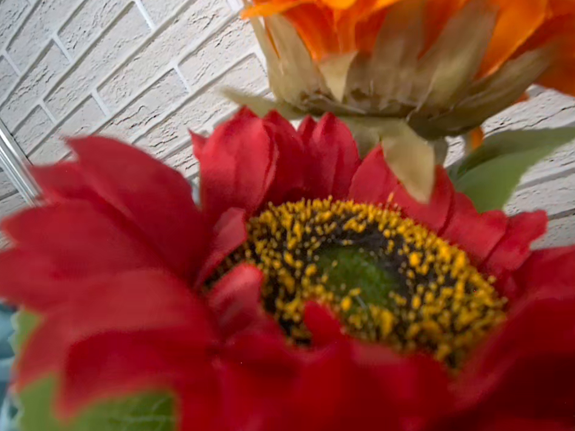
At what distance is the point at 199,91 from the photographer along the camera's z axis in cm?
61.7

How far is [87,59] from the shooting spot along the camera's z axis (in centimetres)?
68.4

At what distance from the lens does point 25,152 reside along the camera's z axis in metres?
0.877

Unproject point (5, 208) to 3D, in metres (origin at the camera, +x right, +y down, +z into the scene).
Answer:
(-0.555, -0.012, 0.854)

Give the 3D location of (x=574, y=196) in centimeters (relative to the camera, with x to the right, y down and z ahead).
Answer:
(32.8, -2.0, 44.3)

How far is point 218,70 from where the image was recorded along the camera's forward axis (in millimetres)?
584

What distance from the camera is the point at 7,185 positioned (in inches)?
34.35

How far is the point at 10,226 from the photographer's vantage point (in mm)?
79

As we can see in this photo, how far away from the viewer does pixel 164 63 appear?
24.44 inches

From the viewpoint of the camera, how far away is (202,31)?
56.9 centimetres

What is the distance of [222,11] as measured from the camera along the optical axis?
544 millimetres
